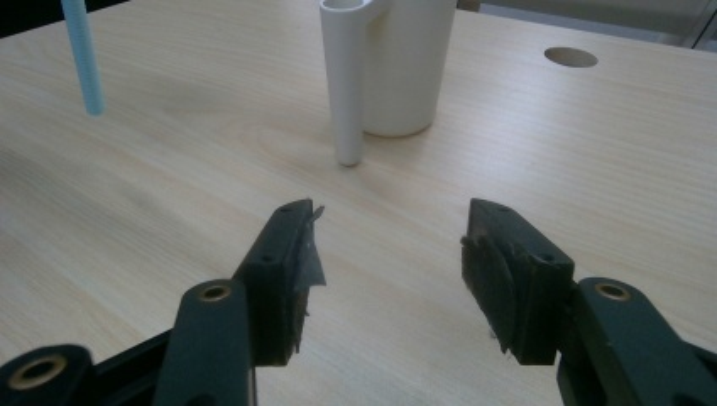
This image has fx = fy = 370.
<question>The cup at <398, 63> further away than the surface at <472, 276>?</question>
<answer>Yes</answer>
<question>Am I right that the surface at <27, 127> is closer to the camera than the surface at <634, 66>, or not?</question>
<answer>Yes</answer>
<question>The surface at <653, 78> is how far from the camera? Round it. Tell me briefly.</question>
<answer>In camera coordinates, the surface at <653, 78> has a depth of 13 inches.</answer>
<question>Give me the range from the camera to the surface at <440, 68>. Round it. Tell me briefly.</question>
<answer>The surface at <440, 68> appears at a camera distance of 9 inches.</answer>
